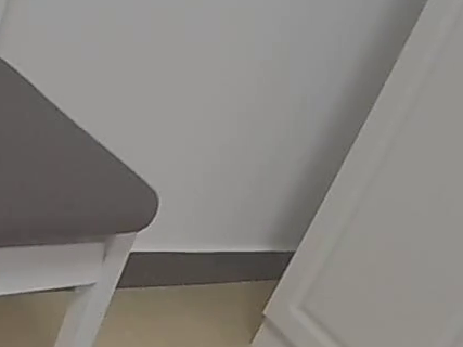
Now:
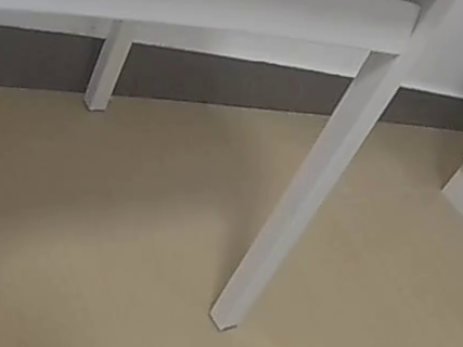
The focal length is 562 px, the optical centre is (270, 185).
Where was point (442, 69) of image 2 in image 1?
[247, 226]
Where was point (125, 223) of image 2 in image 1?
out of view
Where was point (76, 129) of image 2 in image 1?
out of view
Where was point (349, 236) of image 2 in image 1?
out of view
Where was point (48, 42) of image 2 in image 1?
out of view
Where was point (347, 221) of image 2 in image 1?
out of view
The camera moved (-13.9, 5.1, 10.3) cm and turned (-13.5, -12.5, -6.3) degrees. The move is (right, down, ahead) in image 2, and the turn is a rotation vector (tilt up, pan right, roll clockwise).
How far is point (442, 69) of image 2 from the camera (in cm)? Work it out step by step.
Match in image 1: (247, 226)
Lens distortion: too large to triangulate
Depth by eye ~ 113.7 cm
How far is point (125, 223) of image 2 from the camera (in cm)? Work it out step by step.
Match in image 1: out of view, so can't triangulate
Depth by eye ~ 63.7 cm
